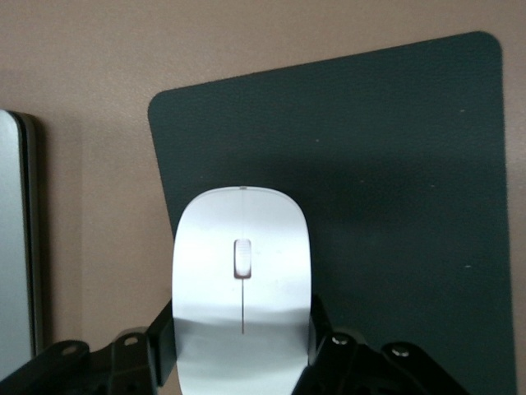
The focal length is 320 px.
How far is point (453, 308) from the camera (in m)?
0.157
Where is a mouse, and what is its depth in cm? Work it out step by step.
Position in the image: (242, 275)
Edges: (173, 290), (311, 290)
Apparent size = 311 - 173 = 138 px
Physical size ≈ 5.6 cm
Distance = focal length · physical size / apparent size = 320 · 5.6 / 138 = 13.0 cm
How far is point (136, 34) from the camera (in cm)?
14.9
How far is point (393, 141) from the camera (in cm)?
14.8
